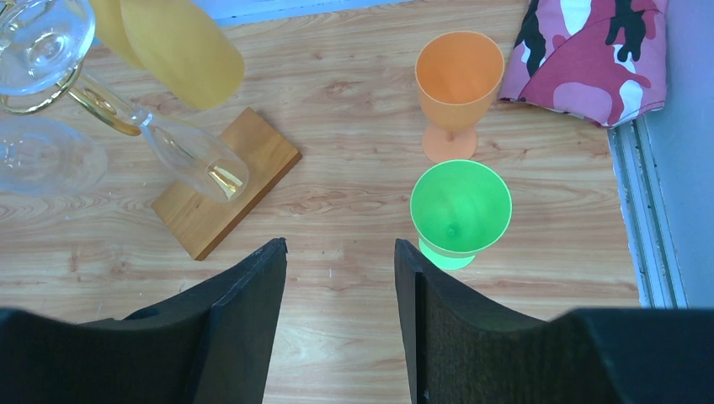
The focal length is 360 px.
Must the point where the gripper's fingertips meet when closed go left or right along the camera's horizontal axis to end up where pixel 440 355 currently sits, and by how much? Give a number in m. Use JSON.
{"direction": "right", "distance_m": 0.023}

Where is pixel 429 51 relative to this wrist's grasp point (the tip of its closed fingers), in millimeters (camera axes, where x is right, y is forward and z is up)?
(82, 213, 168)

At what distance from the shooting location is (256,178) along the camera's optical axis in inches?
20.36

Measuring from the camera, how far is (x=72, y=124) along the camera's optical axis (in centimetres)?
64.5

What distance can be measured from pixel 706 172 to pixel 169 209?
0.675 metres

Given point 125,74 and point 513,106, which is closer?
point 513,106

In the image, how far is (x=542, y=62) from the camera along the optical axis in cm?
45.8

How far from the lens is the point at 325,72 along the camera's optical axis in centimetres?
57.0

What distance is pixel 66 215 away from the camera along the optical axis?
1.935ft

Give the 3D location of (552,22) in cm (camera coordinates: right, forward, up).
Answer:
(25.5, 45.9, 22.7)

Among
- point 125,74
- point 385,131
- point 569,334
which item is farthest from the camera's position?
point 125,74

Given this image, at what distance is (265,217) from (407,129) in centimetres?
23.8

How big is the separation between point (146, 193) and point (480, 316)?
24.18 inches

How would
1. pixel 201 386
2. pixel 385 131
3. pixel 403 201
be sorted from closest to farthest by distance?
pixel 201 386 → pixel 403 201 → pixel 385 131

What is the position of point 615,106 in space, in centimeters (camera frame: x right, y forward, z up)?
(30.5, 41.7, 10.9)

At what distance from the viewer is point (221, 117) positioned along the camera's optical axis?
0.584 m

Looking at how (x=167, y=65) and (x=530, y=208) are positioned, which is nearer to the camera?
(x=167, y=65)

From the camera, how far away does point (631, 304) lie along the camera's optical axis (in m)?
0.400

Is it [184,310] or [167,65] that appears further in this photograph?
[167,65]

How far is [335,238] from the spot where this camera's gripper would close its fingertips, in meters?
0.343

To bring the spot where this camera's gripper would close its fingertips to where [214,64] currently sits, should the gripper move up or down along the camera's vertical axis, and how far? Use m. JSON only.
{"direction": "up", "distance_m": 0.145}

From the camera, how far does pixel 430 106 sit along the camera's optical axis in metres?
0.353

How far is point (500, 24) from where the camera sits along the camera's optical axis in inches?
21.01

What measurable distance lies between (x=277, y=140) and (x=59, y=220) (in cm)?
39.7

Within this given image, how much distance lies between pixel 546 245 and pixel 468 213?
16.1 cm

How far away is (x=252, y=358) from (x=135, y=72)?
718 mm

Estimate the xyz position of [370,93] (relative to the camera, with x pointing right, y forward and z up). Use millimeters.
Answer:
(25, 543, 159)
